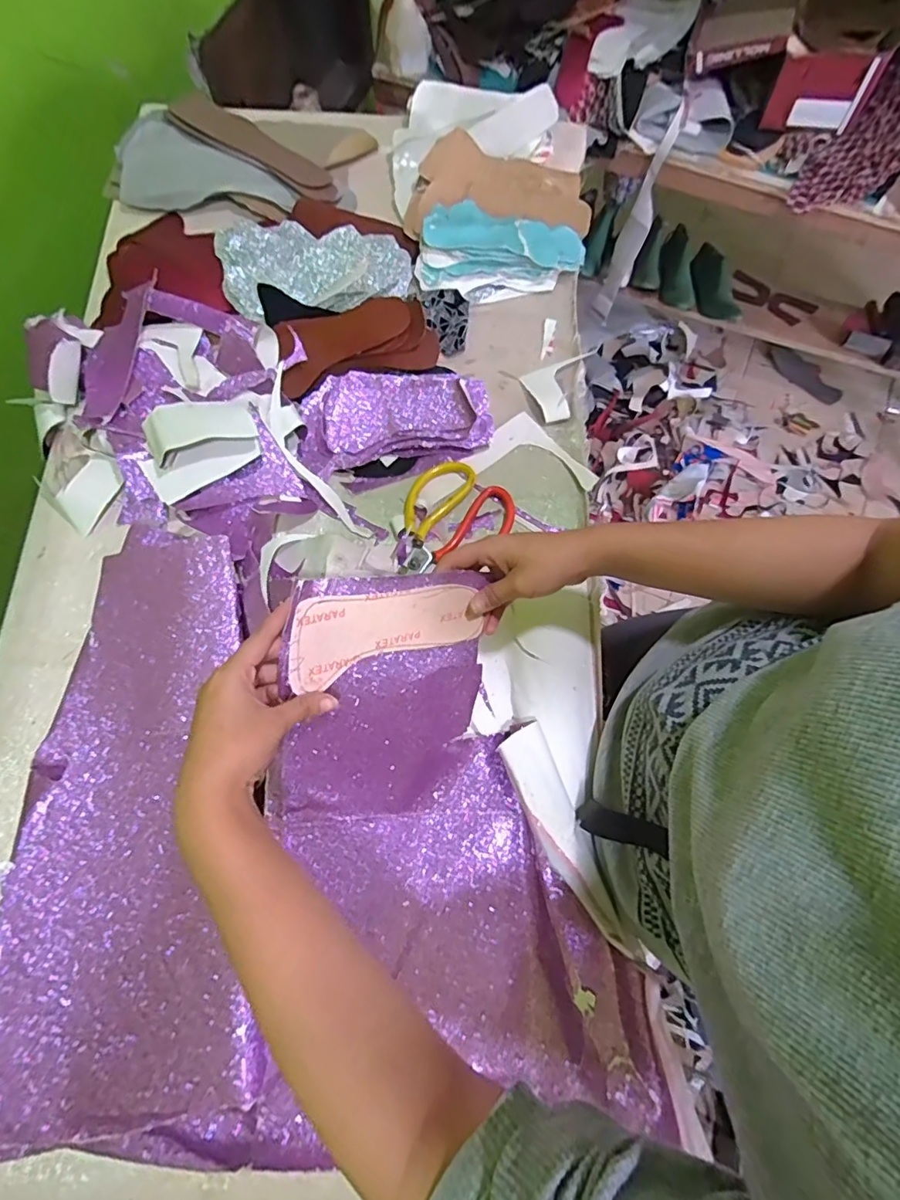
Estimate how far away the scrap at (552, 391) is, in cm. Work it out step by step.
Edges: (519, 381), (596, 353)
Real span ~ 9.6 cm
Span in pixels = sqrt((596 - 519)**2 + (381 - 353)**2) = 82 px
Focal length ~ 530 px
Distance = focal length * real span / span in pixels = 530 * 9.6 / 82 = 62.0 cm
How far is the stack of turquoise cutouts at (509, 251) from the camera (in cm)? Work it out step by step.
Edges: (420, 232), (579, 271)
Real span ~ 20.5 cm
Span in pixels = sqrt((579 - 420)**2 + (271 - 232)**2) = 164 px
Distance = focal length * real span / span in pixels = 530 * 20.5 / 164 = 66.2 cm
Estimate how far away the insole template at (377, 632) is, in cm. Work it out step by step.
Edges: (286, 648), (482, 623)
Real span ~ 15.8 cm
Span in pixels = sqrt((482 - 286)**2 + (648 - 623)**2) = 198 px
Distance = focal length * real span / span in pixels = 530 * 15.8 / 198 = 42.3 cm
